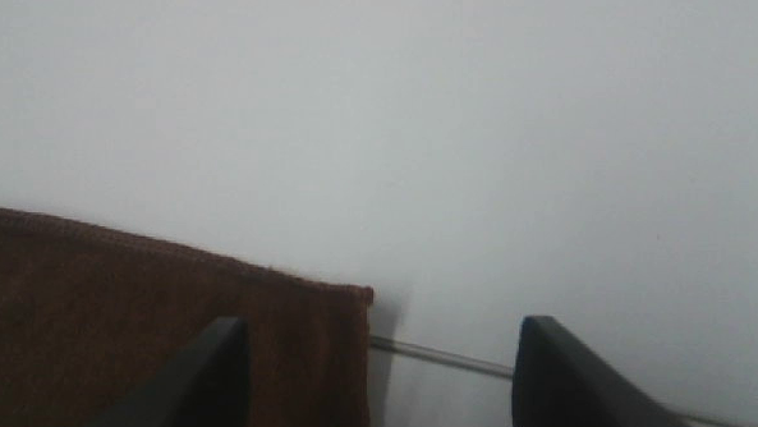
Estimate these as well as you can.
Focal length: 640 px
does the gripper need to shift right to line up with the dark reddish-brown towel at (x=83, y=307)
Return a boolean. False
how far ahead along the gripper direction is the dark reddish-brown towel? Looks like 2.4in.
